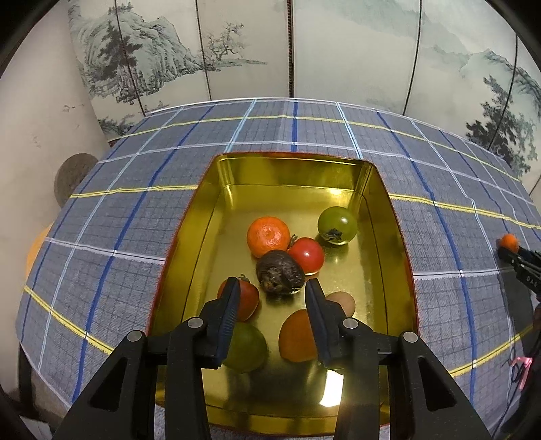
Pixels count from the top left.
est. distance the glossy gold metal tin at <389, 217> to the spot at pixel <361, 291> - 2.8 inches.
3D distance between the dark fruit at <280, 275> and the spot at pixel <244, 207> - 4.2 inches.
lens-to-glossy gold metal tin at <389, 217> distance - 6.4 inches.
estimated 3D distance, the spot at pixel <317, 369> to the spot at pixel <349, 94> - 34.9 inches.
measured depth of the spot at pixel <140, 162> - 12.2 inches.
the spot at pixel <361, 291> z-depth - 6.6 inches.
